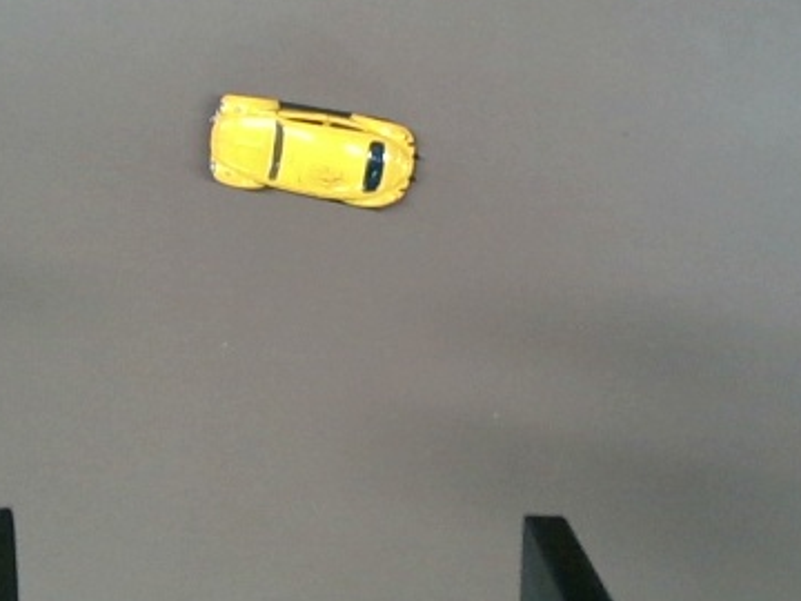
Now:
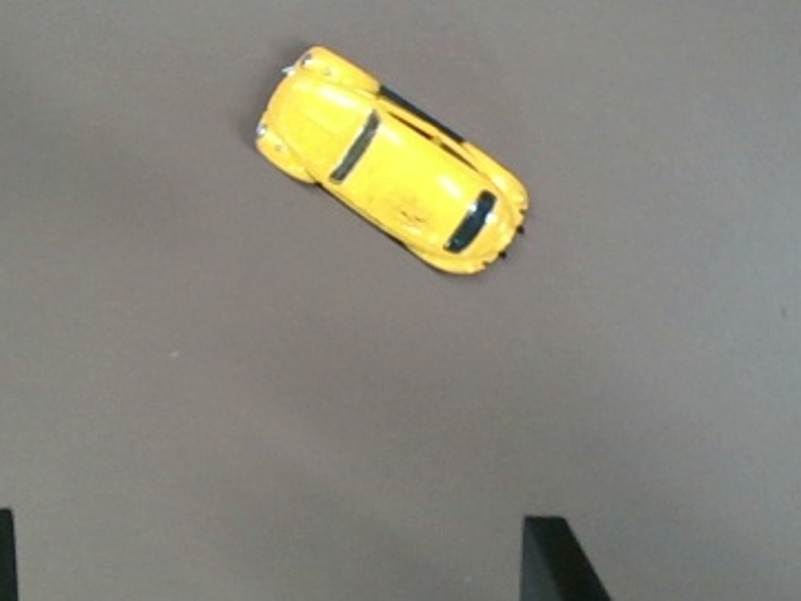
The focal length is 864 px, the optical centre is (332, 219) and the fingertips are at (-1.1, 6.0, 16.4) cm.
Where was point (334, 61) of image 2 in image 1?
[240, 100]
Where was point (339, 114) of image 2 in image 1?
[258, 134]
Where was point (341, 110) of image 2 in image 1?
[258, 130]
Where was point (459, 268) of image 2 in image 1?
[384, 201]
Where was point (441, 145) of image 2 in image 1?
[331, 124]
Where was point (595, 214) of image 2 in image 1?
[464, 125]
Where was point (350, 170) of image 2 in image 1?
[278, 167]
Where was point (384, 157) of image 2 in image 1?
[295, 148]
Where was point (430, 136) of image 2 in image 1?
[321, 122]
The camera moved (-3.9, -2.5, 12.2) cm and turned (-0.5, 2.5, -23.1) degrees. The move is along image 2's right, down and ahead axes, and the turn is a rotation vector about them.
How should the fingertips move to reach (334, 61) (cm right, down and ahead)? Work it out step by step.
In image 1: (240, 100)
Lens distortion: small
Corrected for the turn = (240, 100) rotated by (0.5, -2.5, 23.1) degrees = (259, 58)
Disparity in x = 259 - 334 = -75 px
Pixels from centre = 259 - 332 = -73 px
Depth = (focal length × move right - pixels from centre × move ahead) / disparity = (864 × (-3.9) - (-73) × 12.2) / (-75) = (-3369.6 - (-890.6)) / (-75) = -2479 / (-75) = 33.1 cm
Right of the camera = (x - centre x) × depth / focal length = (334 - 332) × 33.1 / 864 = 0.1 cm
Down from the camera = (y - centre y) × depth / focal length = (61 - 219) × 33.1 / 864 = -6.1 cm
Offset = (right, down, depth) - fingertips = (0.1, -6.1, 33.1) - (-1.1, 6.0, 16.4) = (1.2, -12.1, 16.7) cm
Between the fingers? no
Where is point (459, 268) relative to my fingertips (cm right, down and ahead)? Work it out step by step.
In image 1: (384, 201)
Lens distortion: small
Corrected for the turn = (384, 201) rotated by (0.5, -2.5, 23.1) degrees = (352, 208)
Disparity in x = 352 - 459 = -107 px
Pixels from centre = 352 - 332 = 20 px
Depth = (focal length × move right - pixels from centre × move ahead) / disparity = (864 × (-3.9) - 20 × 12.2) / (-107) = (-3369.6 - 244) / (-107) = -3613.6 / (-107) = 33.8 cm
Right of the camera = (x - centre x) × depth / focal length = (459 - 332) × 33.8 / 864 = 5.0 cm
Down from the camera = (y - centre y) × depth / focal length = (268 - 219) × 33.8 / 864 = 1.9 cm
Offset = (right, down, depth) - fingertips = (5.0, 1.9, 33.8) - (-1.1, 6.0, 16.4) = (6.1, -4.1, 17.4) cm
Between the fingers? no
